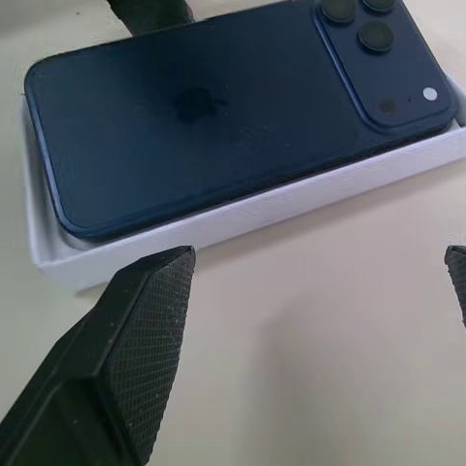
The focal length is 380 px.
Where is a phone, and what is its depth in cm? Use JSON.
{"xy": [310, 68], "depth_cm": 16.2}
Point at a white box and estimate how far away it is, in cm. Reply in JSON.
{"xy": [80, 269], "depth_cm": 13.3}
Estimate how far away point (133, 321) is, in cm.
6.4
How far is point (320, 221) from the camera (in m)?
0.163
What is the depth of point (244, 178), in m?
0.145
